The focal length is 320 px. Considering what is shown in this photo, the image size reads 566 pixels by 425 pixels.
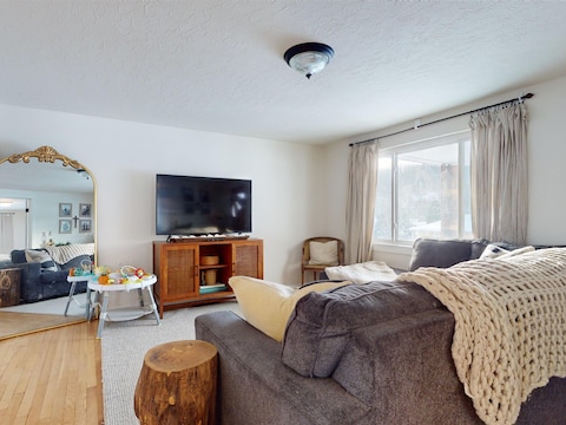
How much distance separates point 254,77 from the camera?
2.44 metres

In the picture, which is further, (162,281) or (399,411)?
(162,281)

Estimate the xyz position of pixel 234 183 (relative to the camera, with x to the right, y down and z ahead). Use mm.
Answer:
(-611, -354, 3901)

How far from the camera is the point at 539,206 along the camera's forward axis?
2.70m

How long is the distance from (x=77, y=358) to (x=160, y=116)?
7.60 feet

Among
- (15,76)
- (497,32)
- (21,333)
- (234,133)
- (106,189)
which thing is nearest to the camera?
(497,32)

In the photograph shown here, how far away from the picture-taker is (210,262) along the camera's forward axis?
3592 mm

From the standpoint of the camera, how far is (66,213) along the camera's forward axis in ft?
10.0

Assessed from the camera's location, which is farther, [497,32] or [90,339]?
[90,339]

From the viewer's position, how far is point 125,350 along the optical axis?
7.97 ft

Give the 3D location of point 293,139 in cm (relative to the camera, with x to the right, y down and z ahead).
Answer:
(12, -100, 444)

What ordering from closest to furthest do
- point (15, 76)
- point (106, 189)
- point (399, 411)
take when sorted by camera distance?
point (399, 411)
point (15, 76)
point (106, 189)

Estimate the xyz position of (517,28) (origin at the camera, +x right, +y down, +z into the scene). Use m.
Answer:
(1.31, -1.04, 1.91)

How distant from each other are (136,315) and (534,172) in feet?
12.2

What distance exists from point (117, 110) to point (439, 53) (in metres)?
2.79

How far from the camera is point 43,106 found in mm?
2914

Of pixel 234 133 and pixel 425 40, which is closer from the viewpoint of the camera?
pixel 425 40

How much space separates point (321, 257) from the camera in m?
4.34

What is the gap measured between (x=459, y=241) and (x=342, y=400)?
8.50 ft

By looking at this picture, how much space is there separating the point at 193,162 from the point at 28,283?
206 centimetres

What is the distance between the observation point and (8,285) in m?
2.70

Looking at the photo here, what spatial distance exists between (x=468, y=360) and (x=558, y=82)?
2.69m

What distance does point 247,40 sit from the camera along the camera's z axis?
193 centimetres
